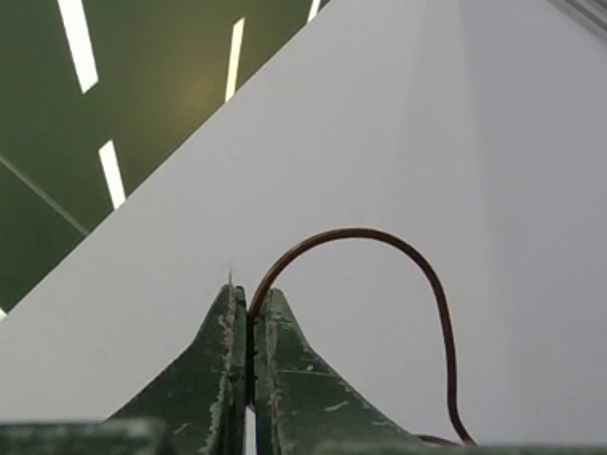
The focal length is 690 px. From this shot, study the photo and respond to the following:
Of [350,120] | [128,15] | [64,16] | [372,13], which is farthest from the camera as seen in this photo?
[128,15]

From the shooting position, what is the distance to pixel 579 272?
0.83 m

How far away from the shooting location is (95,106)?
1.43 metres

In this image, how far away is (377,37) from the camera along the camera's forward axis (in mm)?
895

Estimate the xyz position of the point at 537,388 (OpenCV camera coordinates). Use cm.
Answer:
(25.6, 17.8, 78.1)

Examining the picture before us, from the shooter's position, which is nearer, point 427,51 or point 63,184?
point 427,51

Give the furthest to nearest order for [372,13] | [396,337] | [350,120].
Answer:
[372,13], [350,120], [396,337]

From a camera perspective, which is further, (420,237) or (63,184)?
(63,184)

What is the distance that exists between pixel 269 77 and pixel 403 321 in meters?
0.34

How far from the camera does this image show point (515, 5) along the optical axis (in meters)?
0.94

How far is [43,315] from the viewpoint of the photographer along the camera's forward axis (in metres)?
0.71

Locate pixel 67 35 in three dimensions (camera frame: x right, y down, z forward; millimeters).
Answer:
(-478, -387, 1355)

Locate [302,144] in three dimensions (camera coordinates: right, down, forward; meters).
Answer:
(-0.003, -0.100, 0.831)

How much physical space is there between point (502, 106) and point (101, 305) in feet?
1.80

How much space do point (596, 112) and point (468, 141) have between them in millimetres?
181

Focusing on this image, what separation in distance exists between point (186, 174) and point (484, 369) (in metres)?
0.40

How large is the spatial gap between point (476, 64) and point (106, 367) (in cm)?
59.1

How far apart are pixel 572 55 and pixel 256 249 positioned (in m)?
0.50

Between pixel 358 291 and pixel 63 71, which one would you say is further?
pixel 63 71

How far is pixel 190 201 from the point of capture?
0.79m

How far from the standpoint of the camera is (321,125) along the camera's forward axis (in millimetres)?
842

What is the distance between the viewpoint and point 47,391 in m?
0.69

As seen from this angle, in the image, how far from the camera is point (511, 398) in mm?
773
